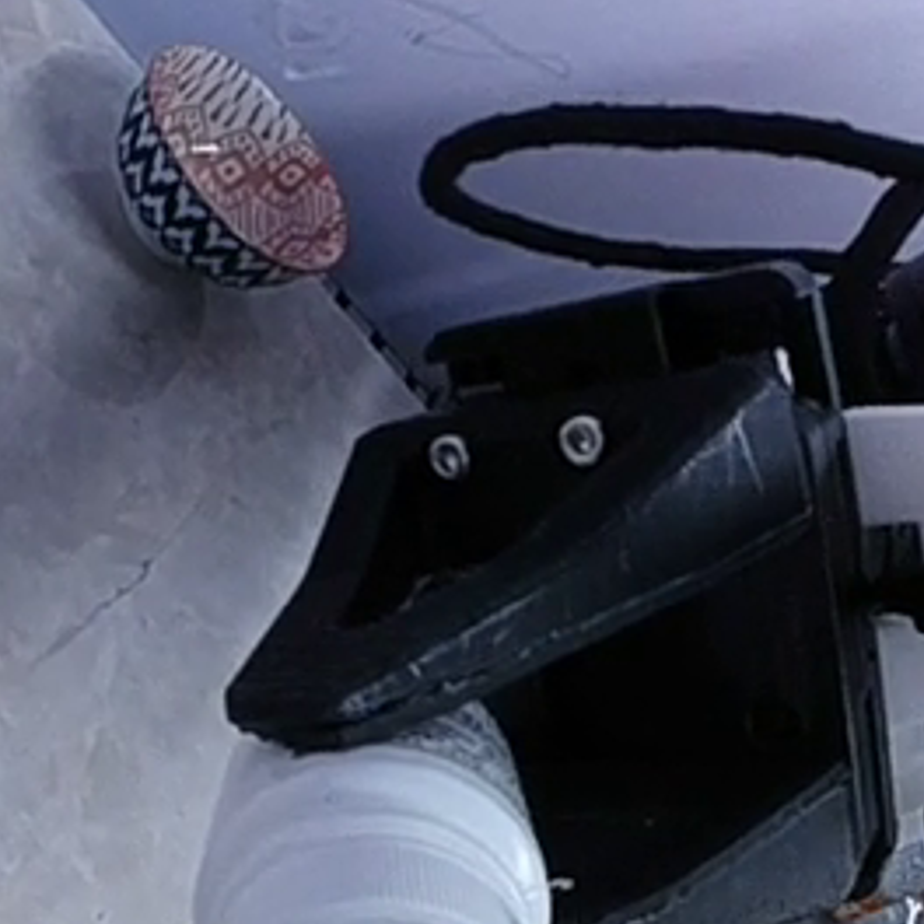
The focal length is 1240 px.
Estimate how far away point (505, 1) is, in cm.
62.4
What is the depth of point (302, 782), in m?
0.105
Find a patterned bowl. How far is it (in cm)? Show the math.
Position in the image: (229, 187)
Edge pixels: (135, 93), (318, 276)
Size in the image = √((318 − 135)² + (276 − 93)²) = 259 px
True size ≈ 10.6 cm
Distance from the camera = focal length × true size / size in the image = 1240 × 10.6 / 259 = 50.7 cm
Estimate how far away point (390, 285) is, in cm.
71.2
